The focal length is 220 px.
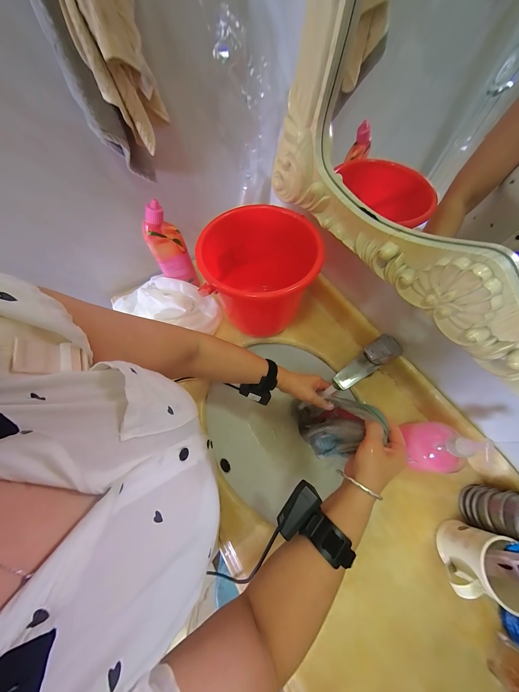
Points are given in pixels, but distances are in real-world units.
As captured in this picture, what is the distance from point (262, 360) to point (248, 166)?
42.9 cm

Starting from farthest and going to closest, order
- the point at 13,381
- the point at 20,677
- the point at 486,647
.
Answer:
the point at 486,647 > the point at 13,381 > the point at 20,677

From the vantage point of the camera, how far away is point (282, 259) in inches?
21.43

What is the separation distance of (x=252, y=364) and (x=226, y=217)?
0.29 metres

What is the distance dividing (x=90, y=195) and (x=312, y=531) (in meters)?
0.69

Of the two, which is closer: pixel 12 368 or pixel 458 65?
pixel 12 368

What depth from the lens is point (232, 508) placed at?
1.363ft

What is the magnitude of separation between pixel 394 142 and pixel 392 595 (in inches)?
49.69

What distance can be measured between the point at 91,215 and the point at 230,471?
61.5 centimetres

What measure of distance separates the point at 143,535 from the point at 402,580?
1.486 feet

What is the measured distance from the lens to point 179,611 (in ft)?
0.56

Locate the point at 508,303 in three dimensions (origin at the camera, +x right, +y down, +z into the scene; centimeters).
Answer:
(27.7, -4.7, 24.8)

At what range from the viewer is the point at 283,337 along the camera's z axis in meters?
0.55

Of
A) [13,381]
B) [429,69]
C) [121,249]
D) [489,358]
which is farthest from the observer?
[429,69]

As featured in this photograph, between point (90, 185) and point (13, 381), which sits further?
point (90, 185)

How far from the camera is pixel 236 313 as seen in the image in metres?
0.56

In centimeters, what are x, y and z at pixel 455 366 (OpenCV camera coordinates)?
(33.2, 3.4, 37.6)

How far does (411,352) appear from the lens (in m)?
0.43

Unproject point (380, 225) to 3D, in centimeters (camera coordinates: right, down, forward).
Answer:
(18.6, -18.4, 34.1)

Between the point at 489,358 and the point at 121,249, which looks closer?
the point at 489,358

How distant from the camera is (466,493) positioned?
16.21 inches

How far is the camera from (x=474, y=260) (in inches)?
9.98

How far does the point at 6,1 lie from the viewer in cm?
23.3
